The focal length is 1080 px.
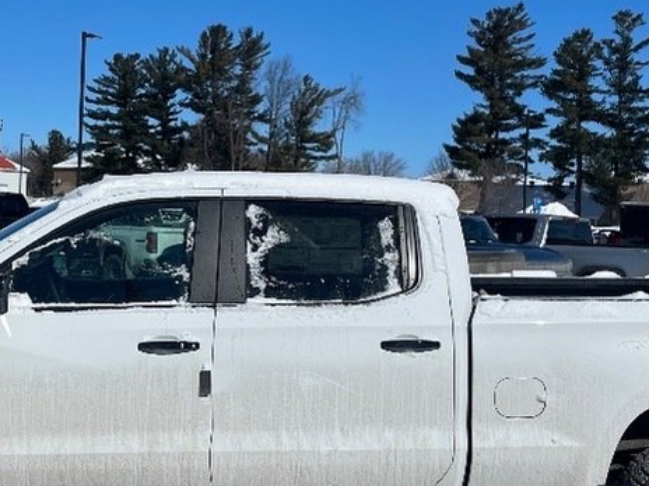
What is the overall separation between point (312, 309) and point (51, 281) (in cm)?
108

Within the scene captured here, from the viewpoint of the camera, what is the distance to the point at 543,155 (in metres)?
55.7

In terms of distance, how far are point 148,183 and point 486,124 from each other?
170 feet

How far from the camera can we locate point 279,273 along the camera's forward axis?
4531 mm

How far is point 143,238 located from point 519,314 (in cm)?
161

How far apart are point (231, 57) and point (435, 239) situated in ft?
171

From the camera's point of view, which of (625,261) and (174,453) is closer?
(174,453)

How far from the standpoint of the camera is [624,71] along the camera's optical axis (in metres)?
54.9

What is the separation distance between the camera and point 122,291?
442cm

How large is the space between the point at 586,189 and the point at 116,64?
26.6 meters

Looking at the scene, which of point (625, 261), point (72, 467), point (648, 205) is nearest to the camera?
point (72, 467)

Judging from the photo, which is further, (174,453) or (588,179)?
(588,179)

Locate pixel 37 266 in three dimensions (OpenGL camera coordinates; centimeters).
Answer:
(-118, -10, -438)

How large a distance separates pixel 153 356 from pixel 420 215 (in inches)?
51.5

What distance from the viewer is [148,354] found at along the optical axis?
4.29 metres

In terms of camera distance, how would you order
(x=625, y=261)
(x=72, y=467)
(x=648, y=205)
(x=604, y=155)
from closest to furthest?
1. (x=72, y=467)
2. (x=625, y=261)
3. (x=648, y=205)
4. (x=604, y=155)

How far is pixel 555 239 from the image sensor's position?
24900mm

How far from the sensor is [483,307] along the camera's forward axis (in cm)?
464

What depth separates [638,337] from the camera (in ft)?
15.3

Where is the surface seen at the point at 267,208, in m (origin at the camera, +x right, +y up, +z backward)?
(-0.24, 0.15, -4.60)

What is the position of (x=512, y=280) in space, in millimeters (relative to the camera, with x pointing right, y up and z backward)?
(932, -184, -5476)

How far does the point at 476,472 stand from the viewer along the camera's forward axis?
4571 mm

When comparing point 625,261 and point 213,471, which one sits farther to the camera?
point 625,261
